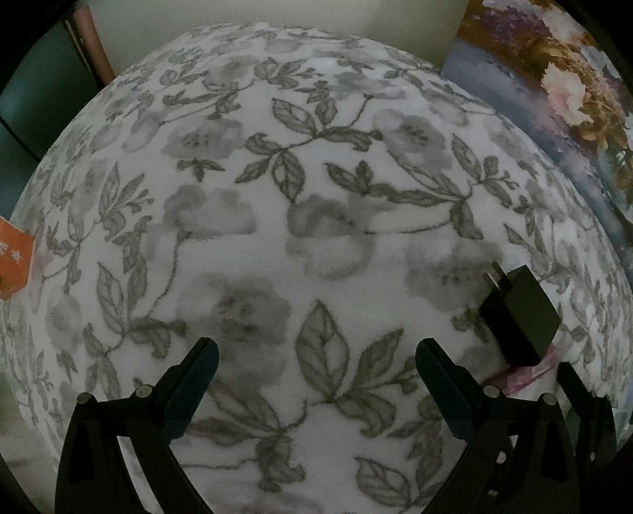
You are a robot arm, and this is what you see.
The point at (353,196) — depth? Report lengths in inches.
5.6 in
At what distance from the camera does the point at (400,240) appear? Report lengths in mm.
132 mm
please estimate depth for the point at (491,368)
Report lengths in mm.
116 mm
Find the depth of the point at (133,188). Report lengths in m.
0.142 m
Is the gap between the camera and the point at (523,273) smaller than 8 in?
Yes
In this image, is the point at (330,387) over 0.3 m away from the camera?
No
